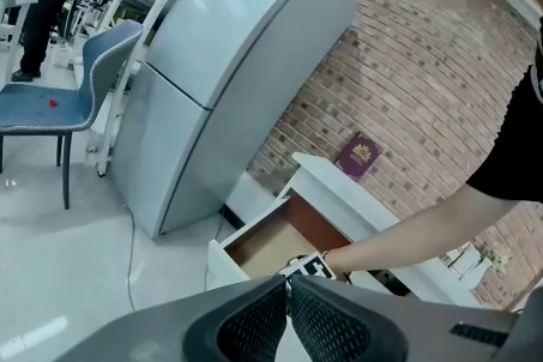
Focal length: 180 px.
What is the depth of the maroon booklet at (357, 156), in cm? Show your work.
Real size ≈ 15.8 cm
Edge pixels: (345, 146), (369, 166)
Size in pixels = √((369 - 345)² + (166 - 146)²) = 31 px
Depth = focal length · real size / size in pixels = 180 · 15.8 / 31 = 91.7 cm
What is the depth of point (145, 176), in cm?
66.0
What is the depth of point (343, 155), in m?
0.90
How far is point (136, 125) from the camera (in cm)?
64.3
